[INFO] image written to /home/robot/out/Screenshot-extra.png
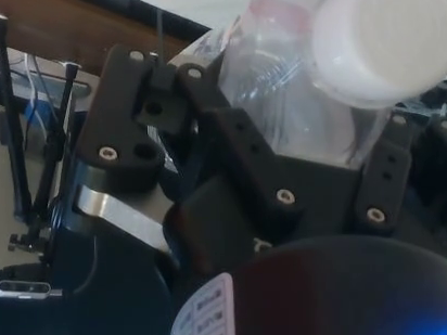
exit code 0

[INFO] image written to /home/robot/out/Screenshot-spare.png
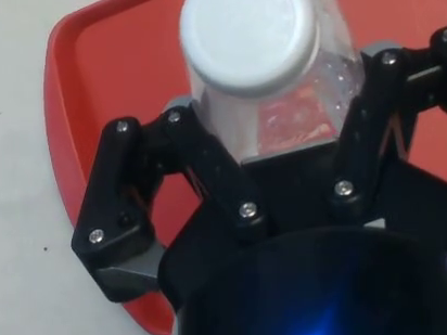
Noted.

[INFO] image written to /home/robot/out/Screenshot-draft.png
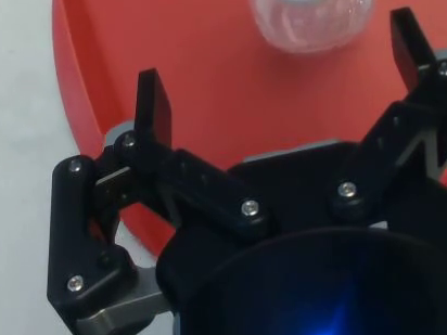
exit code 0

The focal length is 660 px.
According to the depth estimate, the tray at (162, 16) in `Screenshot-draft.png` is 0.506m from the camera.
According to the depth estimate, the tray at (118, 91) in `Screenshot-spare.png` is 0.512m from the camera.
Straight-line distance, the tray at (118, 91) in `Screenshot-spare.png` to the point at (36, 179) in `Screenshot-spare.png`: 0.098m.
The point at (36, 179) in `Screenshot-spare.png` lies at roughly 0.526m from the camera.
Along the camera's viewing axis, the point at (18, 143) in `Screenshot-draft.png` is 0.545m out.
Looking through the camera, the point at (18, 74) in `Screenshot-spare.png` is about 0.528m away.
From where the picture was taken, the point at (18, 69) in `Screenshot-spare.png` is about 0.528m away.
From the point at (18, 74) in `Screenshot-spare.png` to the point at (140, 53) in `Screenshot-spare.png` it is 0.104m.
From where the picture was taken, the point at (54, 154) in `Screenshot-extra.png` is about 1.187m away.
